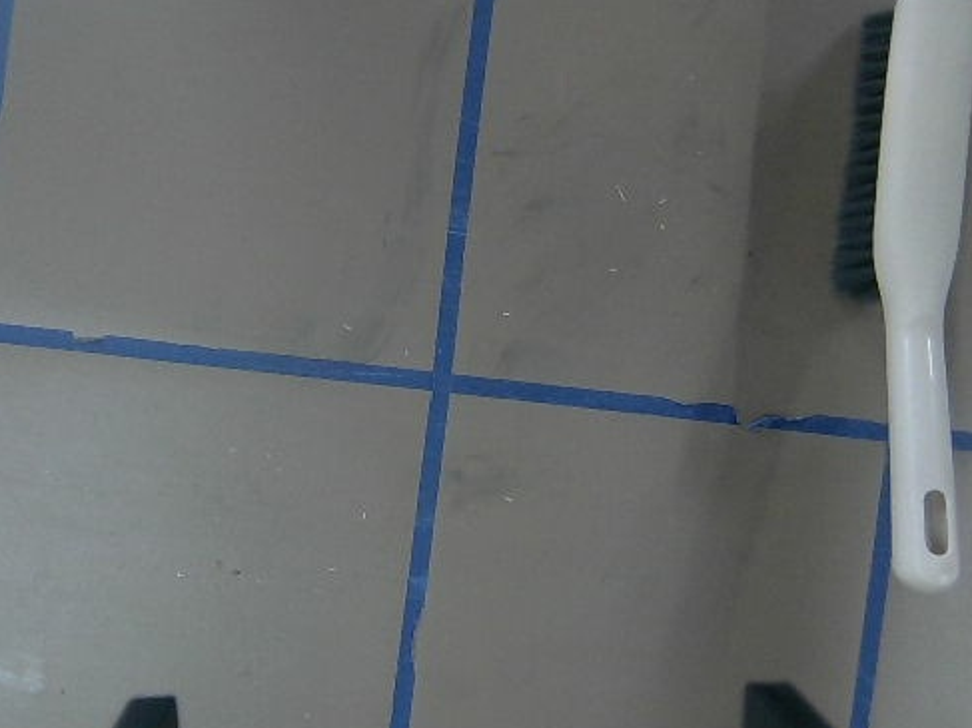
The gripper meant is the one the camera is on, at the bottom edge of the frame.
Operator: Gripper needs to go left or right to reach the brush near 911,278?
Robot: Right
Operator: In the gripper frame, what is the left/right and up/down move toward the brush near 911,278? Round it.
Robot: 23 centimetres right, 8 centimetres up
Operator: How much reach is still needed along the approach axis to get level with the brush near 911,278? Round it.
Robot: 27 centimetres
